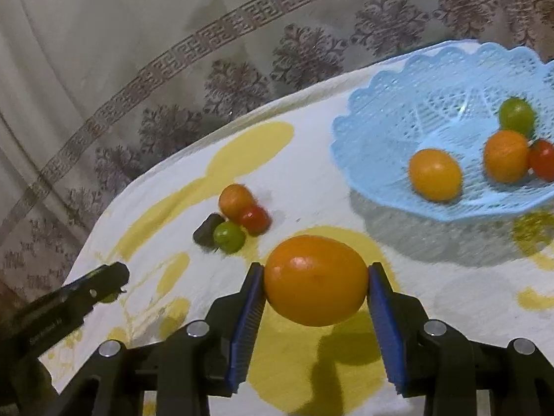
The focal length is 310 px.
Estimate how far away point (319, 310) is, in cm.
10.8
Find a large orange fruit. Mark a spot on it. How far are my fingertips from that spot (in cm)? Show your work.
Where the fingertips would meet: pixel (317, 279), depth ≈ 12.9 cm
Large orange fruit: pixel (315, 278), depth ≈ 10.8 cm
Ahead = object depth − fingertip depth = 10.8 − 12.9 = -2.1 cm
Right of the fingertips ≈ -0.1 cm
Down from the fingertips ≈ -0.7 cm
Straight-line distance = √(ahead² + right² + down²) = √((-2.1)² + (-0.1)² + (-0.7)²) = 2.2 cm
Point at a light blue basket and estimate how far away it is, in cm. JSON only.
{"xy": [444, 99], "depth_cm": 27.2}
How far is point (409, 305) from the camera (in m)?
0.09
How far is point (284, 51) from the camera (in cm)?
48.3
